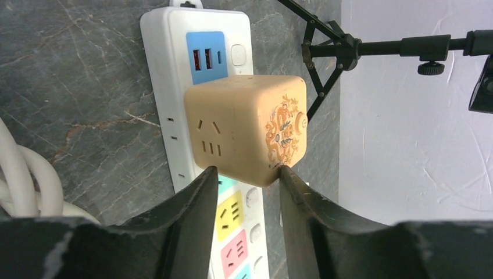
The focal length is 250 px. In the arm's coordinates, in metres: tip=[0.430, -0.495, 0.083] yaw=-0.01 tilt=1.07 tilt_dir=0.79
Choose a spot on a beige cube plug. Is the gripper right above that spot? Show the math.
Beige cube plug: at (247, 119)
Where the gripper would land: (247, 171)
Gap right in the picture ≈ -0.015 m
Gap up in the picture ≈ 0.034 m
Picture right, in the arm's axes = (cos(yaw), sin(yaw)) = (cos(-0.01), sin(-0.01)) = (1.000, -0.010)
Picture up, in the arm's axes = (-sin(yaw), cos(yaw)) = (0.010, 1.000)
Move = gap right · picture right + gap up · picture up = -0.015 · (1.000, -0.010) + 0.034 · (0.010, 1.000) = (-0.015, 0.034) m
Goal = tip + move = (0.430, -0.495) + (-0.015, 0.034) = (0.415, -0.461) m
Length of the move = √((-0.015)² + 0.034²) = 0.037 m
Lined up (within 0.02 m)? 0.037 ≥ 0.02, so no
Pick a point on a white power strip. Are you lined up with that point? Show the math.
White power strip: at (170, 22)
Where the gripper would land: (247, 171)
Gap right in the picture ≈ -0.020 m
Gap up in the picture ≈ 0.085 m
Picture right, in the arm's axes = (cos(yaw), sin(yaw)) = (cos(-0.01), sin(-0.01)) = (1.000, -0.010)
Picture up, in the arm's axes = (-sin(yaw), cos(yaw)) = (0.010, 1.000)
Move = gap right · picture right + gap up · picture up = -0.020 · (1.000, -0.010) + 0.085 · (0.010, 1.000) = (-0.019, 0.085) m
Goal = tip + move = (0.430, -0.495) + (-0.019, 0.085) = (0.411, -0.410) m
Length of the move = √((-0.019)² + 0.085²) = 0.087 m
Lined up (within 0.02 m)? 0.087 ≥ 0.02, so no
